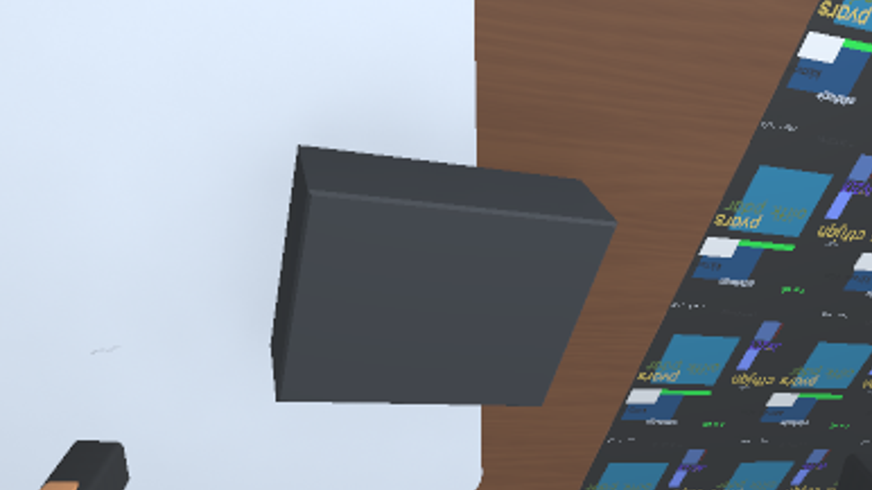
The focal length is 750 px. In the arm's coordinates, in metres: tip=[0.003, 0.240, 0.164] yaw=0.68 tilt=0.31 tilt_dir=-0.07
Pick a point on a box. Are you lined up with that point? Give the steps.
Box: pixel (430, 281)
Where the gripper would land: (398, 245)
Offset right in the picture: about 0.007 m
Offset up in the picture: about -0.010 m
Picture right, in the arm's axes = (cos(yaw), sin(yaw)) = (cos(0.68), sin(0.68)) = (0.778, 0.629)
Picture up, in the arm's axes = (-sin(yaw), cos(yaw)) = (-0.629, 0.778)
Move = offset right * picture right + offset up * picture up = 0.007 * (0.778, 0.629) + (-0.010) * (-0.629, 0.778) = (0.012, -0.003) m
Target = tip + move = (0.003, 0.240) + (0.012, -0.003) = (0.015, 0.237) m
Distance to move = sqrt(0.012^2 + (-0.003)^2) = 0.012 m
Lined up (within 0.02 m)? 0.012 < 0.02, so yes
